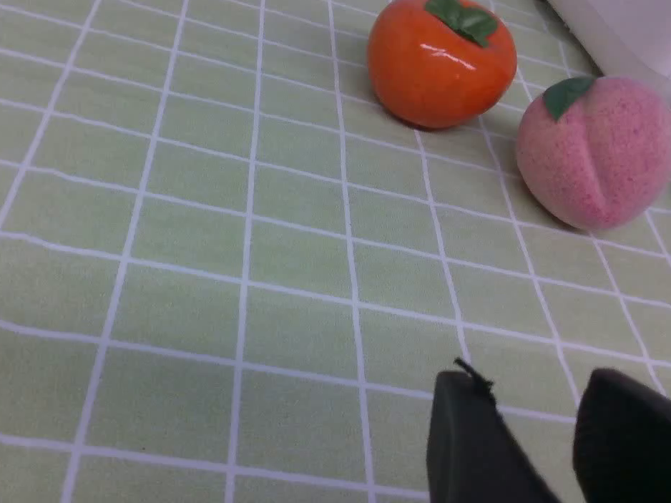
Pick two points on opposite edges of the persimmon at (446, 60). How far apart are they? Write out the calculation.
Actual size ≈ 8.0 cm
Opposite edges: (367, 60), (516, 60)
Size in the image = 516 − 367 = 149 px
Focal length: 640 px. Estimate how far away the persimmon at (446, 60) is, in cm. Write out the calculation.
Distance from the camera = focal length × actual size ÷ size in the image = 640 × 8.0 ÷ 149 = 34.4 cm
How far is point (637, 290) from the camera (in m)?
0.325
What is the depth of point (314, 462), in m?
0.207
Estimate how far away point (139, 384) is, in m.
0.206
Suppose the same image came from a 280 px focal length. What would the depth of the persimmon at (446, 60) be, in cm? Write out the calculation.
Distance from the camera = focal length × actual size ÷ size in the image = 280 × 8.0 ÷ 149 = 15.0 cm
